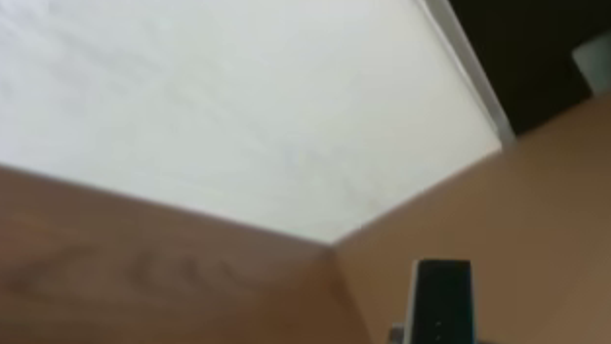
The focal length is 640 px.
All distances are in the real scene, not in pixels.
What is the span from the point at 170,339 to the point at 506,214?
59.7 centimetres

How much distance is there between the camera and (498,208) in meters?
1.019

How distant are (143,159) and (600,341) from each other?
27.09 inches

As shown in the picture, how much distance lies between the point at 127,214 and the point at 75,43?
23.7 centimetres

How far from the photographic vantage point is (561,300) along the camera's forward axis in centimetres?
92.8

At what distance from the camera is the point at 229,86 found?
61.3 centimetres

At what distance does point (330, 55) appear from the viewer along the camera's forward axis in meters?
0.627

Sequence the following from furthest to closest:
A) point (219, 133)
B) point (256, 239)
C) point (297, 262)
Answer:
point (297, 262) → point (256, 239) → point (219, 133)

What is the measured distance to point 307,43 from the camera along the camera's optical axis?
1.963ft

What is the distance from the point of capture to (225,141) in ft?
2.291

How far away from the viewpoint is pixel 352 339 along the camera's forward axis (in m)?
1.030

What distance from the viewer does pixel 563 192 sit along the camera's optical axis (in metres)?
0.971

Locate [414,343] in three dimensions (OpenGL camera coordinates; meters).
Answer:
(0.015, -0.024, -0.088)

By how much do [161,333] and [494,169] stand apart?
63.2 cm

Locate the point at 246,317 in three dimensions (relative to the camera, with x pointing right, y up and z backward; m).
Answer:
(-0.067, -0.175, -0.780)

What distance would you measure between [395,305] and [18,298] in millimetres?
679

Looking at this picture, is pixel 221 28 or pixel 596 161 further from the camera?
pixel 596 161

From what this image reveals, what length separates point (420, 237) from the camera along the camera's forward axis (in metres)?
1.079

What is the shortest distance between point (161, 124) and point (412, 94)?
298 mm

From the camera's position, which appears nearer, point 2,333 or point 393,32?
point 2,333

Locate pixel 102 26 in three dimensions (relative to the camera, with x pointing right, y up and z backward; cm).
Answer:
(-14.0, 10.2, -49.1)

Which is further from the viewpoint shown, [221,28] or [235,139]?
[235,139]

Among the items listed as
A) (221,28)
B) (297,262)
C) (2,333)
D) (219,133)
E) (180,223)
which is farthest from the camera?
(297,262)
